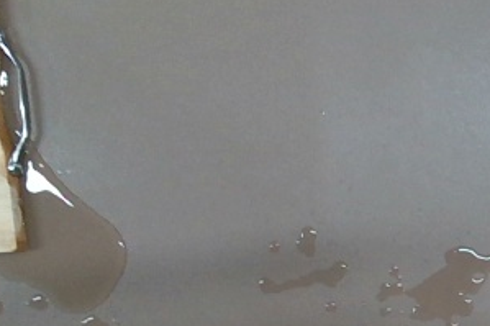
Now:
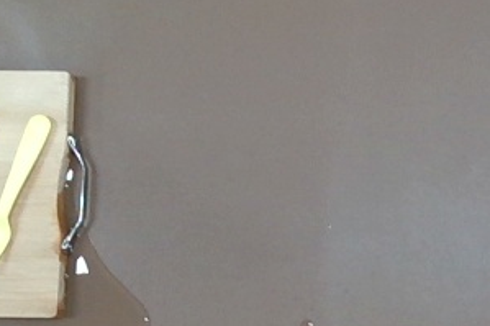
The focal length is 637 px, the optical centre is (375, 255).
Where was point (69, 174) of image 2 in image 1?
[2, 78]
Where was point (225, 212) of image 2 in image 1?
[195, 106]
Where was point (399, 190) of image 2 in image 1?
[403, 60]
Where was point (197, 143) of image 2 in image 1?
[150, 23]
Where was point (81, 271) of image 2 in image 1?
[37, 191]
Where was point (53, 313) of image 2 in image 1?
[13, 246]
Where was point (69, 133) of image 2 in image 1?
out of view
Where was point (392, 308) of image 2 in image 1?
[406, 205]
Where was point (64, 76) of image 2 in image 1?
out of view
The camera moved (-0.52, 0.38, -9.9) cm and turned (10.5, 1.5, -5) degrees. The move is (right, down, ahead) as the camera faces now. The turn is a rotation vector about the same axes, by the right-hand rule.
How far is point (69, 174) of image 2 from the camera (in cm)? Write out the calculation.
In image 1: (2, 78)
Lens distortion: too large to triangulate
Depth by eye ≈ 61.5 cm
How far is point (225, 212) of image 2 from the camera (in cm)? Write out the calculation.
In image 1: (195, 106)
Lens distortion: small
With the camera's turn undone = (195, 106) rotated by (-10.5, -1.5, 5) degrees = (190, 209)
Parallax in x = 190 - 225 = -35 px
Pixels from centre = 190 - 375 = -185 px
Depth = (focal length × move right - pixels from centre × move ahead) / parallax = (637 × (-0.52) - (-185) × (-9.9)) / (-35) = (-331.24 - 1831.5) / (-35) = -2162.74 / (-35) = 61.8 cm
